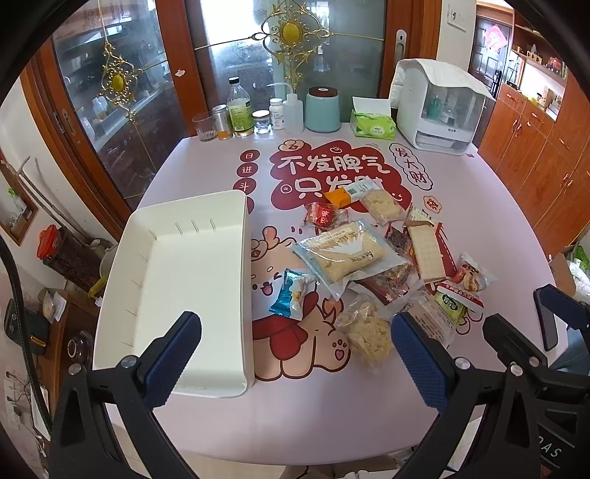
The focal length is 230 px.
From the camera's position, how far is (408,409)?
23.7cm

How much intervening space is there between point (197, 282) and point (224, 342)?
120 millimetres

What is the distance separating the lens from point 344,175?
1.679ft

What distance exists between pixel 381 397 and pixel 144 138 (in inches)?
43.75

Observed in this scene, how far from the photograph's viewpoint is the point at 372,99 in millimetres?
567

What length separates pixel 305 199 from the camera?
468mm

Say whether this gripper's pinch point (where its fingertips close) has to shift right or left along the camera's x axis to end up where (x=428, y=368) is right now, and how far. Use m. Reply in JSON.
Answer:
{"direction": "right", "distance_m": 0.052}

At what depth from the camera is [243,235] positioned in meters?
0.315

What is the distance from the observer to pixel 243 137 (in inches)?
25.41

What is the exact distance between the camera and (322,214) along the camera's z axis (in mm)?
406

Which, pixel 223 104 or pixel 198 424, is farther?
pixel 223 104

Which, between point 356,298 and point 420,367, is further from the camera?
point 356,298

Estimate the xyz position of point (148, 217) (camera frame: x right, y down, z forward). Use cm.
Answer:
(-28.8, -6.4, 38.2)

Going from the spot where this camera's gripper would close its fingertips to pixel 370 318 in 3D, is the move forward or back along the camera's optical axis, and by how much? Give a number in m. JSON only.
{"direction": "forward", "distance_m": 0.168}

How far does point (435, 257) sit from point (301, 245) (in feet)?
0.811

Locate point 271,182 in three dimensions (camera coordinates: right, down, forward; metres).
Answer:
(-0.050, -0.156, 0.507)

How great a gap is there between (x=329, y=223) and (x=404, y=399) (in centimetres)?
32.5

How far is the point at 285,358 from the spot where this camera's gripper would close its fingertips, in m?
0.206

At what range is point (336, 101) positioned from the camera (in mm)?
554

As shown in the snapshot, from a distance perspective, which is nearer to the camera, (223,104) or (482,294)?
(482,294)

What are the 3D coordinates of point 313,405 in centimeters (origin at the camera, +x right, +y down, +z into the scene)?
(2.8, 21.2, 25.8)

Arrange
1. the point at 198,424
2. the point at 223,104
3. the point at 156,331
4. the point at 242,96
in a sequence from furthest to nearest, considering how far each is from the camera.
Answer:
the point at 223,104, the point at 242,96, the point at 156,331, the point at 198,424

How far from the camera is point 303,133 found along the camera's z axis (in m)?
0.637

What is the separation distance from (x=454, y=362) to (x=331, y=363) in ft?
0.845

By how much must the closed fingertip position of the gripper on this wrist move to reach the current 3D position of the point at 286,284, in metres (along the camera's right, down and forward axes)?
(-0.011, 0.017, 0.211)

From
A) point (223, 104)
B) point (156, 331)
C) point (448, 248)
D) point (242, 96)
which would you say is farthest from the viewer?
point (223, 104)

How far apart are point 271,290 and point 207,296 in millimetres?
112
